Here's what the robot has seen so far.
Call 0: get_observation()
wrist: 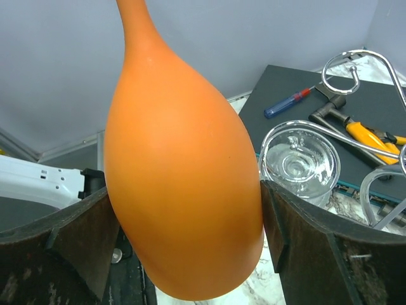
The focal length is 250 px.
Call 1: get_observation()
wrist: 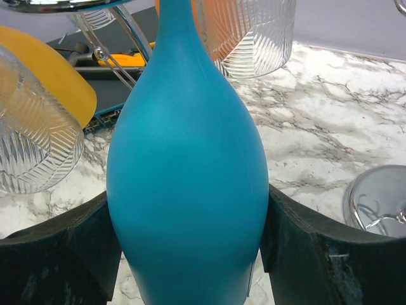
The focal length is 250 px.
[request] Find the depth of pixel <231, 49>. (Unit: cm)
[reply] Roughly 16.6 cm.
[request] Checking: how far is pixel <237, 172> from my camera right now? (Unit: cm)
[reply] Roughly 8.1 cm.
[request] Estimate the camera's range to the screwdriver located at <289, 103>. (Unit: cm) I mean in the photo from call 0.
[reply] Roughly 57.9 cm.
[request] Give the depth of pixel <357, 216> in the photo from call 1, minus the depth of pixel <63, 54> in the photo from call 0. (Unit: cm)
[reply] -21.4 cm.
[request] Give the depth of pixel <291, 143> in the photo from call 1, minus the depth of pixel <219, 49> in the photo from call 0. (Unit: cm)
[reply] -21.3 cm.
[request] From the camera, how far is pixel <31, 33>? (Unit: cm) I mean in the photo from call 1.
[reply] Roughly 63.8 cm.
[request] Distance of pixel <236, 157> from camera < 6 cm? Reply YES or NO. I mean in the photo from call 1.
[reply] NO.
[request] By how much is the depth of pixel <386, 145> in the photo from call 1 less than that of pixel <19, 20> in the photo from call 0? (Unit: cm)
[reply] 8.8 cm.
